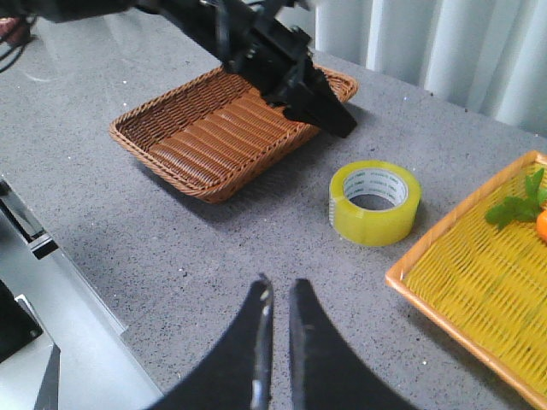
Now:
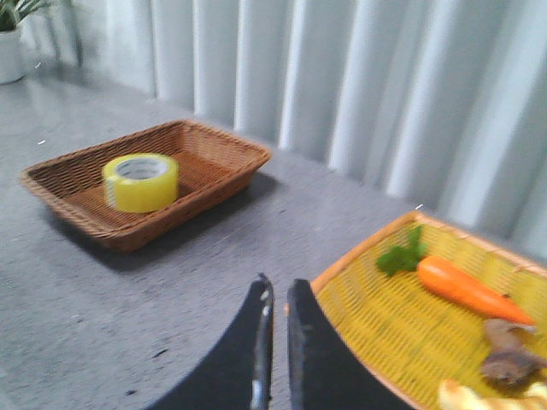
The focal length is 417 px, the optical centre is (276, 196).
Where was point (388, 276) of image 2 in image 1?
[500, 227]
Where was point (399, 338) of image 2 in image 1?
[511, 300]
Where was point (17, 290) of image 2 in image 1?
[126, 244]
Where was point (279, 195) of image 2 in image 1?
[369, 129]
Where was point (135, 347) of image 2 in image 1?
[237, 302]
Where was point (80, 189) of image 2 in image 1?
[166, 135]
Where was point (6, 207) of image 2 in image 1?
[103, 156]
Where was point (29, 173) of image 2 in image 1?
[117, 126]
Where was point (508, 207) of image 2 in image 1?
out of view
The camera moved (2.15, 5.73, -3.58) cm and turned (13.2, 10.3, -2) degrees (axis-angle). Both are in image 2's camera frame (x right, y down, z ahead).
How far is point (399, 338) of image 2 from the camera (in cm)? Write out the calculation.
Same point in image 1: (511, 300)
Lens distortion: small
With the camera's turn undone = (511, 300) rotated by (-13.2, -10.3, 2) degrees = (430, 404)
Parallax in y = 404 - 338 = 66 px
Pixels from centre = 404 - 196 = 208 px
Depth = (focal length * move down - pixels from centre * move ahead) / parallax = (417 * 5.73 - 208 * (-3.58)) / 66 = (2389.41 - (-744.64)) / 66 = 3134.05 / 66 = 47.5 cm
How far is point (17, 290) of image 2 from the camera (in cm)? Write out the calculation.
Same point in image 1: (126, 244)
Lens distortion: small
With the camera's turn undone = (126, 244) rotated by (-13.2, -10.3, 2) degrees = (19, 348)
Parallax in y = 348 - 290 = 58 px
Pixels from centre = 348 - 196 = 152 px
Depth = (focal length * move down - pixels from centre * move ahead) / parallax = (417 * 5.73 - 152 * (-3.58)) / 58 = (2389.41 - (-544.16)) / 58 = 2933.57 / 58 = 50.6 cm
